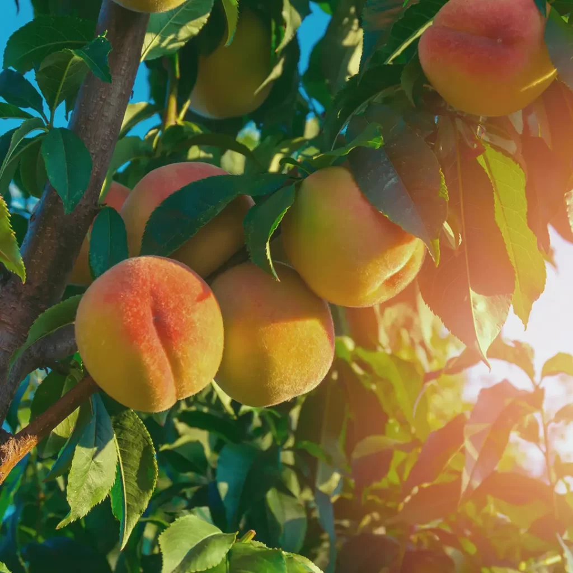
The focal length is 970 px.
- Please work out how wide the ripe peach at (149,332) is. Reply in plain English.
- 2.7 inches or so.
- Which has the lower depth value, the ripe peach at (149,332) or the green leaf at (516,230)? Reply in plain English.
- The closer one is the ripe peach.
